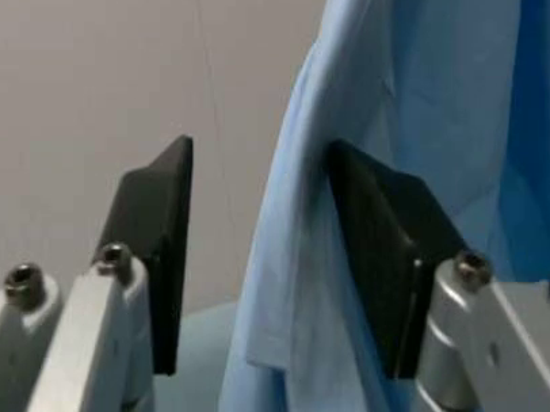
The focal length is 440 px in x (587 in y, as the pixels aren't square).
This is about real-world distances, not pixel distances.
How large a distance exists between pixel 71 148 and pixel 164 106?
6.01 inches

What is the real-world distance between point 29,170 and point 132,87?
0.607ft

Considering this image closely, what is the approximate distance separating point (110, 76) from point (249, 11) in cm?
23.4

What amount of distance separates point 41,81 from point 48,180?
4.60 inches

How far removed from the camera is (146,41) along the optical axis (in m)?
0.663

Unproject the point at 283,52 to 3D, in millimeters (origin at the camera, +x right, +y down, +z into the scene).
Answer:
(12, -184, 696)

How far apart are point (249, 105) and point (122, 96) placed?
0.200 m

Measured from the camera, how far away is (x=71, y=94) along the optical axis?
2.112 feet

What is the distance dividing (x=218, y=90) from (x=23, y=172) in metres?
0.317

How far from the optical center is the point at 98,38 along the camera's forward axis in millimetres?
651

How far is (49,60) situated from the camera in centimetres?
63.9

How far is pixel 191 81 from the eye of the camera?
673 mm

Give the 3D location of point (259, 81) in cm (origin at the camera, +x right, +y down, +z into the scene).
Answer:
(-2.7, -14.7, 69.0)

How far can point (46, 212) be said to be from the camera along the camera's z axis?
2.084 feet

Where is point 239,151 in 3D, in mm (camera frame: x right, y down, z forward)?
(-58, -65, 684)

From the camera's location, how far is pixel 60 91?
25.24 inches

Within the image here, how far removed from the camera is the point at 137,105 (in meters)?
0.660

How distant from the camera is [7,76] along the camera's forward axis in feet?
2.061
